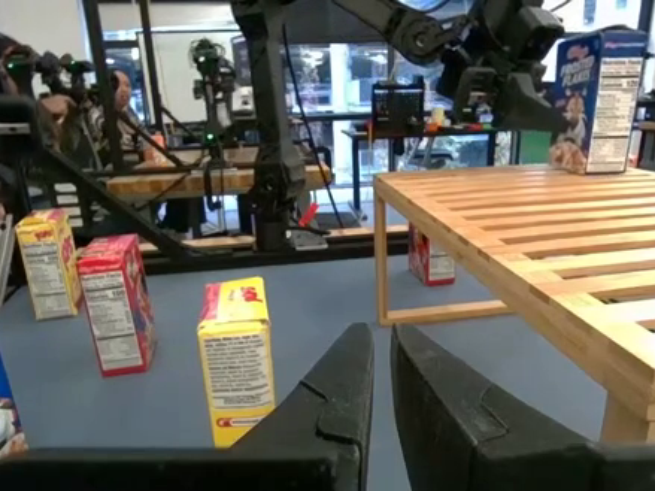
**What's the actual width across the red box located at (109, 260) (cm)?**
Close to 6.1 cm.

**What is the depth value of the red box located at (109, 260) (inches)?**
Depth: 17.1 in.

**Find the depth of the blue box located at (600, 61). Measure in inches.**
Maybe 16.5 in.

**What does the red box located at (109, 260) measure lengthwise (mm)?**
My estimate is 131 mm.

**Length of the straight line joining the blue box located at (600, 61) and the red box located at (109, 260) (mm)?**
I'd say 467 mm.

